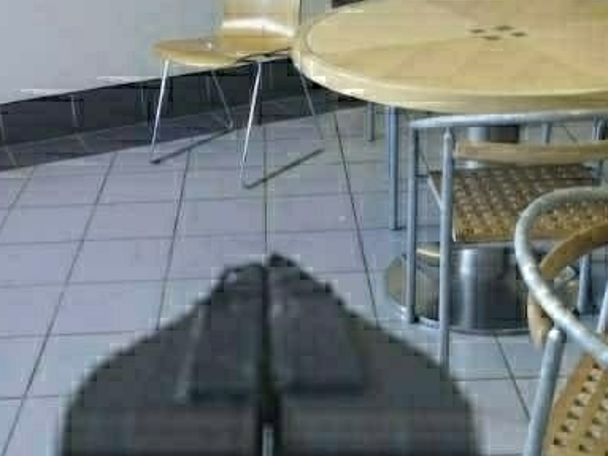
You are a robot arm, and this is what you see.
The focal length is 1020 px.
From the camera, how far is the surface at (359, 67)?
208 cm.
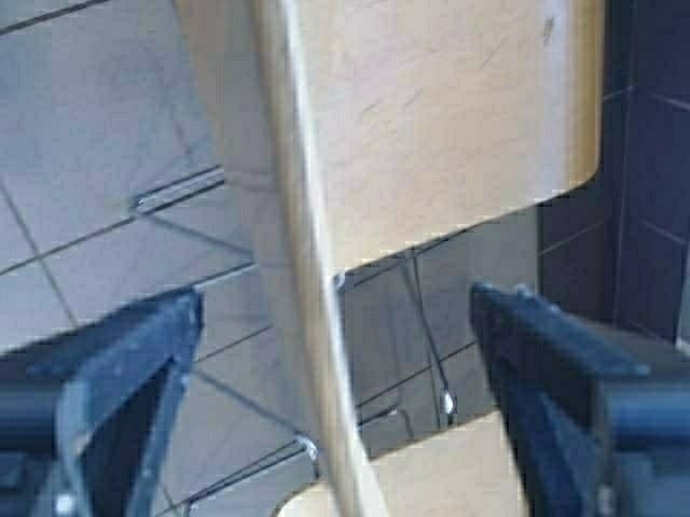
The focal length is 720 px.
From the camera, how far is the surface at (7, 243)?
92 cm.
